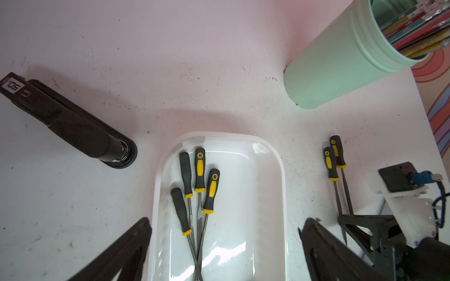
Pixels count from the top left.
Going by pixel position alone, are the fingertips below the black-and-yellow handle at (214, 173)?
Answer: Yes.
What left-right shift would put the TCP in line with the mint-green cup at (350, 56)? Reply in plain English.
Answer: Laterally, the mint-green cup at (350, 56) lies away from the gripper tips by 15.9 cm right.
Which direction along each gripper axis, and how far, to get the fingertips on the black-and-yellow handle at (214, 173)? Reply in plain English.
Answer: Measured from the fingertips in the end effector's frame, the black-and-yellow handle at (214, 173) lies 1.7 cm left, 6.6 cm down and 13.1 cm forward.
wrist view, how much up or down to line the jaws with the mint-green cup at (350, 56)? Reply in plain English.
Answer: The TCP, moving up or down in the tool frame to center on the mint-green cup at (350, 56), needs to go 8.5 cm up.
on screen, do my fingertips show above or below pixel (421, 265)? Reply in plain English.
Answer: The fingertips appear above pixel (421, 265) in the image.
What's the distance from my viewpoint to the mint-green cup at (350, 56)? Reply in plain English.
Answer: The range from the camera to the mint-green cup at (350, 56) is 20.0 cm.
